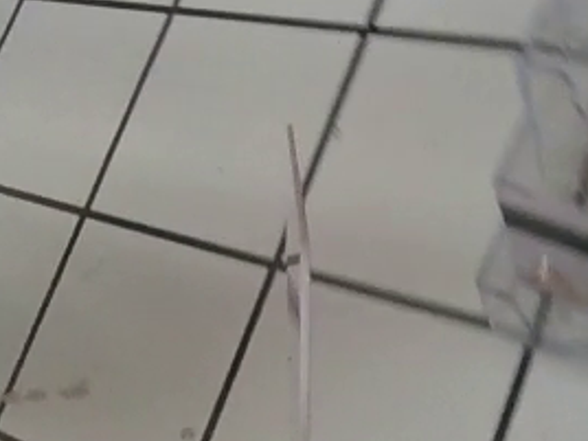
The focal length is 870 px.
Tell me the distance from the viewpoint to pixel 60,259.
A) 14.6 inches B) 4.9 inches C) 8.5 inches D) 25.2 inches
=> A
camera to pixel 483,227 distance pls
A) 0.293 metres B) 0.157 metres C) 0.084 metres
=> A
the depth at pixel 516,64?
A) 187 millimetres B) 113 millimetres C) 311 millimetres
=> C
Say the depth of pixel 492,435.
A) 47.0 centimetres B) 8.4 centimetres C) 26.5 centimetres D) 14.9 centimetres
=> C
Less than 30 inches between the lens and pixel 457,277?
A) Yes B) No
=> A
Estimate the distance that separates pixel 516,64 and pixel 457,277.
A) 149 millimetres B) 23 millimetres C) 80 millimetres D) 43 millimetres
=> C
